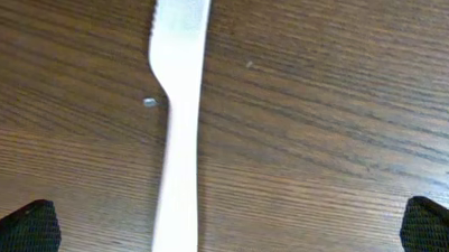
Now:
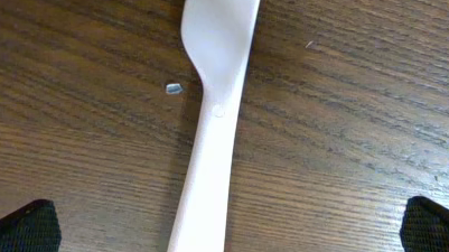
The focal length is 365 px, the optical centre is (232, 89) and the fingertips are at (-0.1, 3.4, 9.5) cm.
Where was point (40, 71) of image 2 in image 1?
[53, 92]
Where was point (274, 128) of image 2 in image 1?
[230, 131]
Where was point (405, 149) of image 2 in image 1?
[338, 146]
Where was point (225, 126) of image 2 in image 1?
[188, 131]
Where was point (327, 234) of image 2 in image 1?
[282, 217]
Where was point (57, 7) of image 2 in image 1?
[60, 45]
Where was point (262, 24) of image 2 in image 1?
[211, 50]
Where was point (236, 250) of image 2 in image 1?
[210, 229]
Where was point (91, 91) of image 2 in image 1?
[88, 106]
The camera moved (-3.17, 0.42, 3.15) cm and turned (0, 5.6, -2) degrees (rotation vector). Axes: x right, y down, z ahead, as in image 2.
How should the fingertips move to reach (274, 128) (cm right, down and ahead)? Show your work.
Same point in image 1: (230, 131)
Lens distortion: small
Without the rotation = (230, 131) rotated by (0, -5.6, 2) degrees = (193, 131)
Shift in x = 193 - 274 = -81 px
Pixels from centre = 193 - 232 = -39 px
Depth = (focal length * move right - pixels from centre * move ahead) / shift = (365 * (-3.17) - (-39) * 3.15) / (-81) = (-1157.05 - (-122.85)) / (-81) = -1034.2 / (-81) = 12.8 cm
Right of the camera = (x - centre x) * depth / focal length = (274 - 232) * 12.8 / 365 = 1.5 cm
Down from the camera = (y - centre y) * depth / focal length = (128 - 89) * 12.8 / 365 = 1.4 cm
Offset = (right, down, depth) - fingertips = (1.5, 1.4, 12.8) - (-0.1, 3.4, 9.5) = (1.6, -2.0, 3.3) cm
Between the fingers? no
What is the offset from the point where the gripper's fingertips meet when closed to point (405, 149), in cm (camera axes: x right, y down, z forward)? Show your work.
Same point in image 1: (338, 146)
Lens distortion: small
Without the rotation = (338, 146) rotated by (0, -5.6, 2) degrees = (298, 148)
Shift in x = 298 - 405 = -107 px
Pixels from centre = 298 - 232 = 66 px
Depth = (focal length * move right - pixels from centre * move ahead) / shift = (365 * (-3.17) - 66 * 3.15) / (-107) = (-1157.05 - 207.9) / (-107) = -1364.95 / (-107) = 12.8 cm
Right of the camera = (x - centre x) * depth / focal length = (405 - 232) * 12.8 / 365 = 6.1 cm
Down from the camera = (y - centre y) * depth / focal length = (149 - 89) * 12.8 / 365 = 2.1 cm
Offset = (right, down, depth) - fingertips = (6.1, 2.1, 12.8) - (-0.1, 3.4, 9.5) = (6.2, -1.3, 3.3) cm
Between the fingers? no
